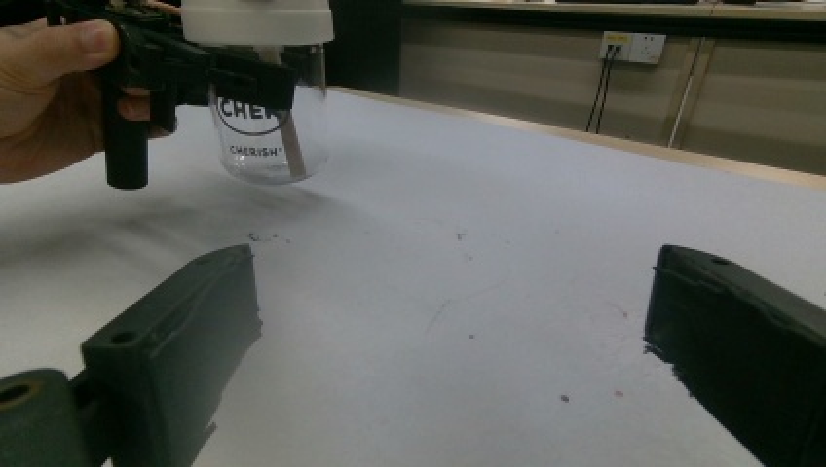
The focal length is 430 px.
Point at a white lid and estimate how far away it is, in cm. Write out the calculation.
Location: (223, 22)
Edges: (184, 23), (332, 23)
Span in the image = 332 - 184 = 148 px
True span ≈ 7.7 cm
Distance from the camera = focal length × true span / span in the image = 430 × 7.7 / 148 = 22.4 cm
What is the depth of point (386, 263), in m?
0.244
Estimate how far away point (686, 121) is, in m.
1.295
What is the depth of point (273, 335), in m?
0.195
